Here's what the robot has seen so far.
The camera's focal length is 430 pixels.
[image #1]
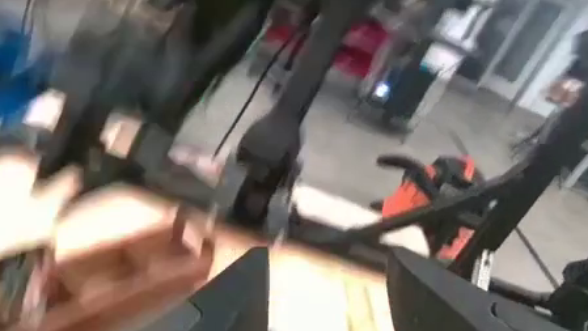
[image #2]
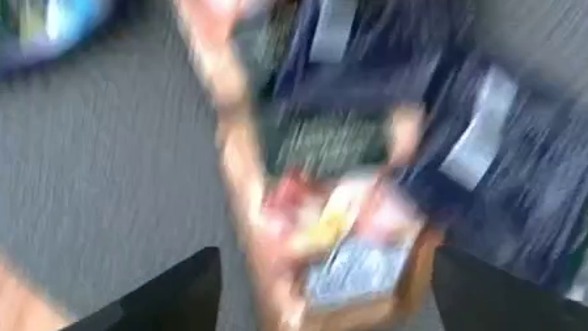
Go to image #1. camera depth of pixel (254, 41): 335 mm.
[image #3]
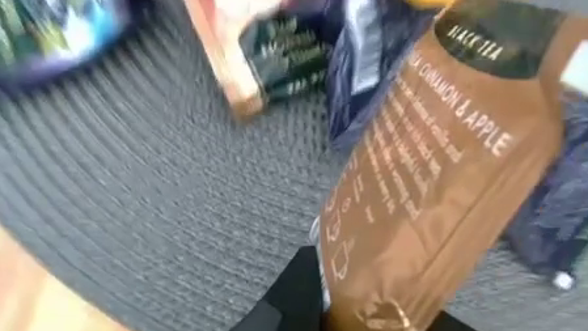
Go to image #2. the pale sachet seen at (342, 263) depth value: 126 mm.
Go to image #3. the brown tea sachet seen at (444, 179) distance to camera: 61 mm.
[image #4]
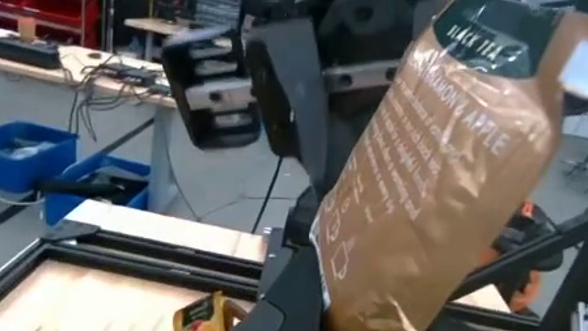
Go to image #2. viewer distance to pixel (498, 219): 134 mm.
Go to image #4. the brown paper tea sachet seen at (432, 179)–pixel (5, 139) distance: 3072 mm.
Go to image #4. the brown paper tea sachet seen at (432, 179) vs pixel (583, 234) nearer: The brown paper tea sachet seen at (432, 179).
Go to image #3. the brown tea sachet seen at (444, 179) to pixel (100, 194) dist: 124 mm.
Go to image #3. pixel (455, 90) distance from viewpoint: 67 mm.
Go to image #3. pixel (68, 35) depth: 151 mm.
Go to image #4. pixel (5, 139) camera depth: 2566 mm.
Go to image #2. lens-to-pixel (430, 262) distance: 131 mm.
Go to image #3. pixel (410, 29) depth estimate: 137 mm.
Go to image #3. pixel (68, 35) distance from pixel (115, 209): 63 mm.
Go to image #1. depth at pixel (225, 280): 82 mm.
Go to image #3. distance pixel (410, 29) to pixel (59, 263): 140 mm.
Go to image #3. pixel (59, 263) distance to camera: 141 mm.
